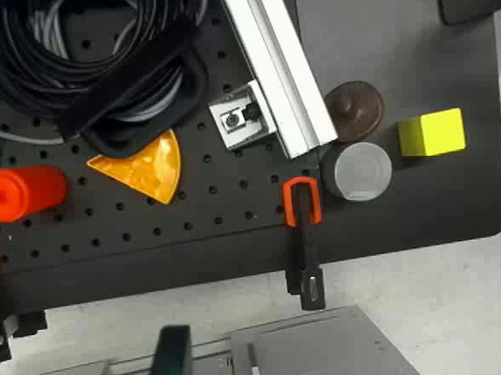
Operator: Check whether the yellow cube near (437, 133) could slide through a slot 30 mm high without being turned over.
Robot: No.
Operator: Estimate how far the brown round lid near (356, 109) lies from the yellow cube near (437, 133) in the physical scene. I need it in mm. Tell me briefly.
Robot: Close to 65 mm.
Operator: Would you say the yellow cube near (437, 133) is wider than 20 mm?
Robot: Yes.
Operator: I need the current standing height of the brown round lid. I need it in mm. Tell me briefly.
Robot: I'd say 18 mm.
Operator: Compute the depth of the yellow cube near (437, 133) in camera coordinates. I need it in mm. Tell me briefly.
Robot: Roughly 467 mm.
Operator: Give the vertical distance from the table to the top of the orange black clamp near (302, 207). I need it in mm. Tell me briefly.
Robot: It reaches 44 mm.
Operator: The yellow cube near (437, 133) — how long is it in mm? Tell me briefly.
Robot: It measures roughly 50 mm.
